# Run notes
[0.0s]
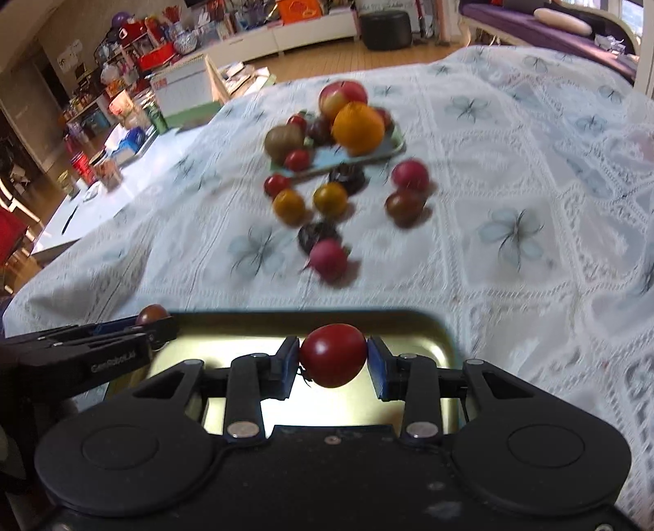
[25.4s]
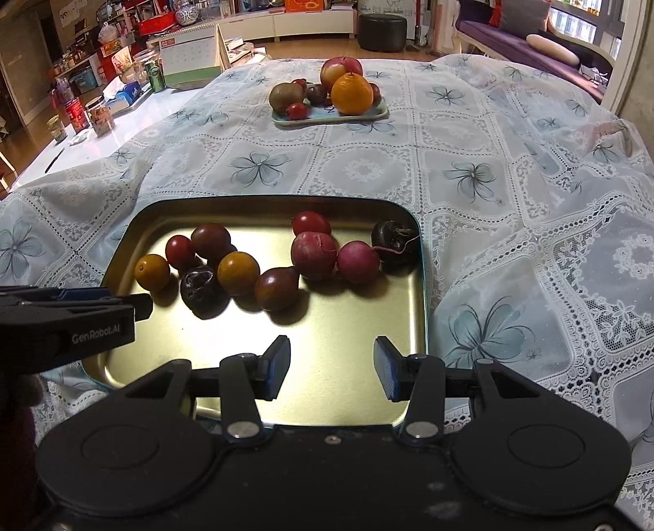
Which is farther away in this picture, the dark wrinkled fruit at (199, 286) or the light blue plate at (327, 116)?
light blue plate
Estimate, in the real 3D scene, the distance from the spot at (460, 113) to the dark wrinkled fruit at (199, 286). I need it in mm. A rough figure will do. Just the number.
469
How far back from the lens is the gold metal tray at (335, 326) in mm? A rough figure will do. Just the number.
248
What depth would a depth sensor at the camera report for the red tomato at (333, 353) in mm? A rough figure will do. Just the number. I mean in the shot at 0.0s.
124
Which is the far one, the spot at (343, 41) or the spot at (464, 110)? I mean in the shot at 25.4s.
spot at (343, 41)
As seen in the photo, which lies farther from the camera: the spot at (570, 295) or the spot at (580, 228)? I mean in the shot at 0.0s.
spot at (580, 228)
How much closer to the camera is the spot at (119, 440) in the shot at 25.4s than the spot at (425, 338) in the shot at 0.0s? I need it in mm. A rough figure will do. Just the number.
186
